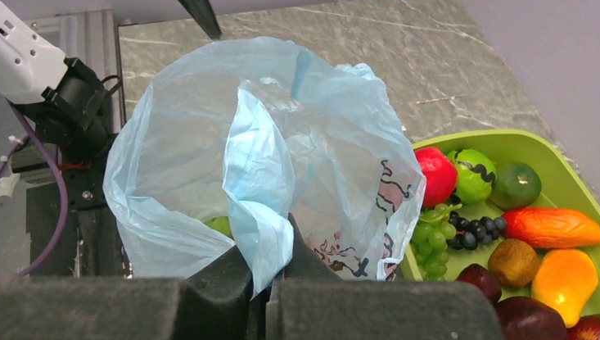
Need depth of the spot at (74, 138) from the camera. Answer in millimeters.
434 mm
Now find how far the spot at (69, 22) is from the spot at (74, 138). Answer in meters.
0.320 m
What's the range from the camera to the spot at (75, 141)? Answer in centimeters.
44.5 cm
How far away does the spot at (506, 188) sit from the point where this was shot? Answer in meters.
0.508 m
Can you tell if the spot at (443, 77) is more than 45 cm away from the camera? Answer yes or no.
yes
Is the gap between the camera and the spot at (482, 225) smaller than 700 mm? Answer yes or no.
yes
